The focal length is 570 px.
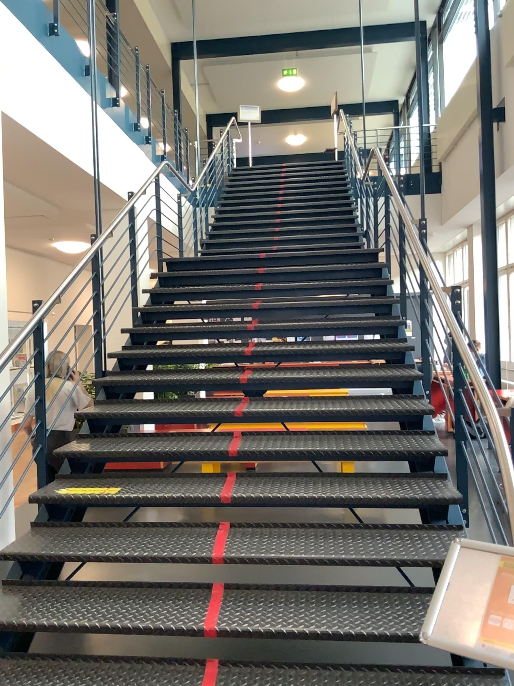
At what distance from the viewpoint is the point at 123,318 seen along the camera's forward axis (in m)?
4.42

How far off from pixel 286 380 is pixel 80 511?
1.49 meters

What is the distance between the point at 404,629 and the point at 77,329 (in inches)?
101

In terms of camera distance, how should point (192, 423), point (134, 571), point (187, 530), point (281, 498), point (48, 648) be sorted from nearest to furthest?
point (48, 648)
point (134, 571)
point (187, 530)
point (281, 498)
point (192, 423)

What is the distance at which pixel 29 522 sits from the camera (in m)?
2.94

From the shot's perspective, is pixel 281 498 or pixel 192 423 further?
pixel 192 423

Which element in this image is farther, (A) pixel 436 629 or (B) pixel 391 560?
(B) pixel 391 560

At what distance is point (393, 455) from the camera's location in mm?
3135

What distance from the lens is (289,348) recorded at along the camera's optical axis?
412cm

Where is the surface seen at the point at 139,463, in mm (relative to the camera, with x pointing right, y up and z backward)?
(-665, -729, -3238)

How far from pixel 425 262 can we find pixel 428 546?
148 centimetres

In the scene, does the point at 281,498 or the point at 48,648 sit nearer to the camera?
the point at 48,648

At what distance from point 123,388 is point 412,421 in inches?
73.5

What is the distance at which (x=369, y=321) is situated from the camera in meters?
4.41

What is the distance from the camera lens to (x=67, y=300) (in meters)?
3.53

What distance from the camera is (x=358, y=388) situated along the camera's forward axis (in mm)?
3611

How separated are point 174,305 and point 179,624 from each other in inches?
112

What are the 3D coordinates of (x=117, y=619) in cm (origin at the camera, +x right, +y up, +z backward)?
(-56, -114, -229)

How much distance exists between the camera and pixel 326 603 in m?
2.38

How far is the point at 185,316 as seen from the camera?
15.0 ft

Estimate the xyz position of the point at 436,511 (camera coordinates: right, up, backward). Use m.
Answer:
(0.87, -0.85, -2.74)

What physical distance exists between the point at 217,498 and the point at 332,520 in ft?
1.99

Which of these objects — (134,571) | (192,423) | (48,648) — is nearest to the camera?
(48,648)
